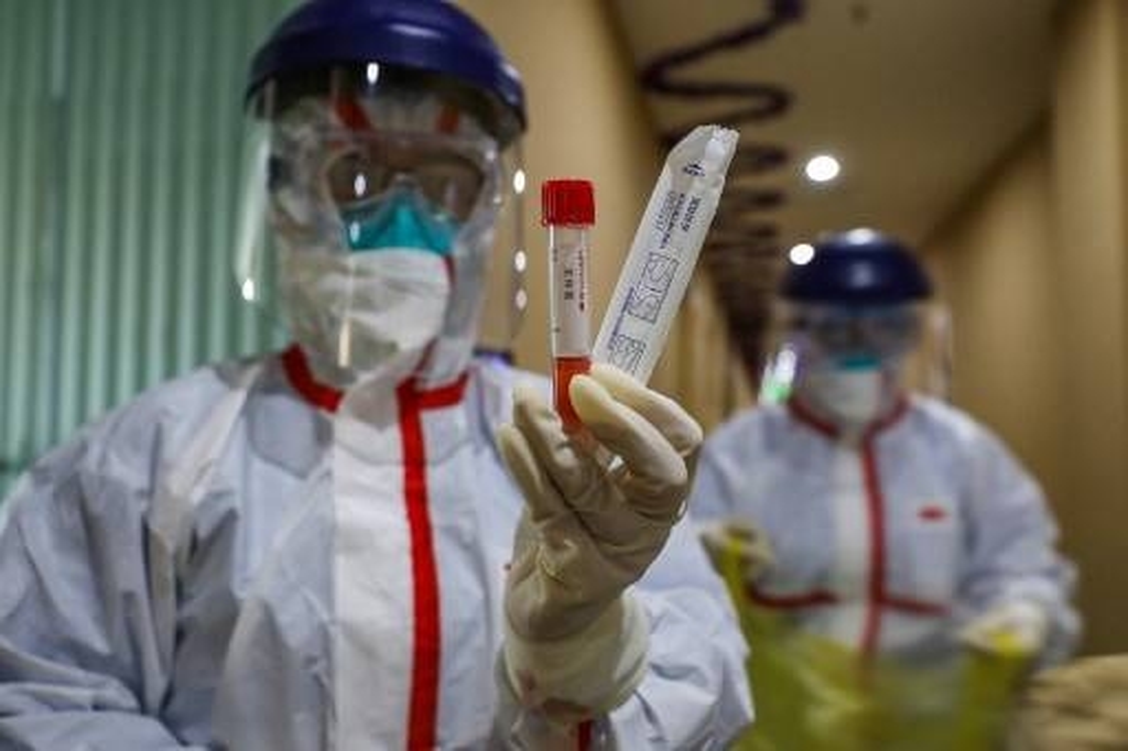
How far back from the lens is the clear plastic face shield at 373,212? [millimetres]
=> Approximately 1542 millimetres
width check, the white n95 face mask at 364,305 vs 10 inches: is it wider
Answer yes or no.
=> No
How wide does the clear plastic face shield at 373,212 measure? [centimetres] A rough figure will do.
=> Approximately 23 centimetres
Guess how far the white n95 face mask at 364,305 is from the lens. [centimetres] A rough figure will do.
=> Approximately 153 centimetres
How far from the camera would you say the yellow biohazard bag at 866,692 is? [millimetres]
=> Approximately 2369 millimetres
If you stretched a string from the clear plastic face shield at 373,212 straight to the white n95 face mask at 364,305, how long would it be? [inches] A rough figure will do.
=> Approximately 3 inches
